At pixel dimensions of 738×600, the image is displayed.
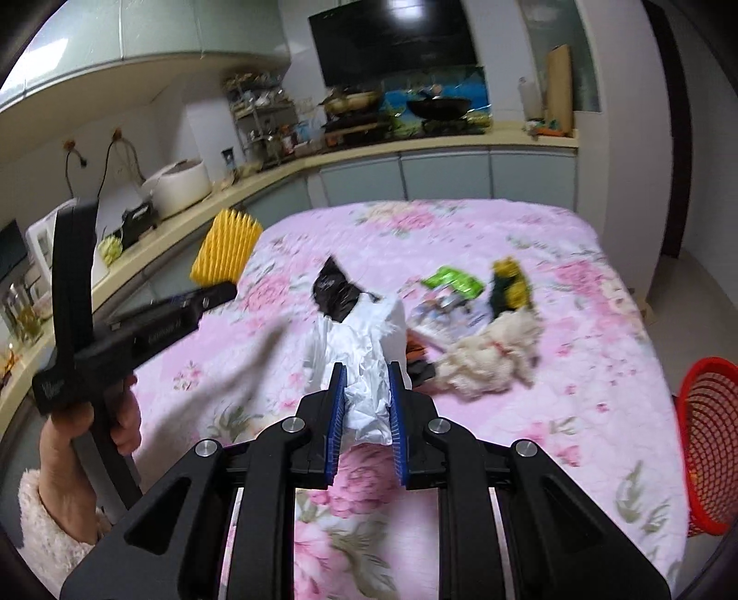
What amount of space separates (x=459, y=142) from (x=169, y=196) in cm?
115.1

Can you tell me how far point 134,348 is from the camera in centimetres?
10.9

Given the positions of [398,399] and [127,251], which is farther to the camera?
[127,251]

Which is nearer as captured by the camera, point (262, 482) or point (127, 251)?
point (262, 482)

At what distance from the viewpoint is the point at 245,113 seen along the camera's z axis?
44.20 inches

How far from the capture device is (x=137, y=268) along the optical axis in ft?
1.641

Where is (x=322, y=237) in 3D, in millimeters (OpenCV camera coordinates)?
(-79, -117, 493)

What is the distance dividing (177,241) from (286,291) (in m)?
0.472

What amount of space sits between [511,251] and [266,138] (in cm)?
134.9

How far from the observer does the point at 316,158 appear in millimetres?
1124

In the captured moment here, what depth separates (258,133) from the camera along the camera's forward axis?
1.220m

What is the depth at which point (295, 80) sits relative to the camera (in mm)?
1313

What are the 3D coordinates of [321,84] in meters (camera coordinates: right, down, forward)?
(-0.269, -1.304, 1.308)

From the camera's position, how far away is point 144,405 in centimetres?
24.1

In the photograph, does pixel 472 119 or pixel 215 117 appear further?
pixel 472 119

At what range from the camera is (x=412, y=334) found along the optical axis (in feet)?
0.842

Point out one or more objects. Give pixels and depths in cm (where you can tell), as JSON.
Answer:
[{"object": "white crumpled tissue", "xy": [365, 369]}, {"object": "floral bench", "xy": [591, 397], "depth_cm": 15.2}, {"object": "black bag", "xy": [335, 296], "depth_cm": 28.4}]

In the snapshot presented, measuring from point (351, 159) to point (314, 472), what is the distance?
1220 mm
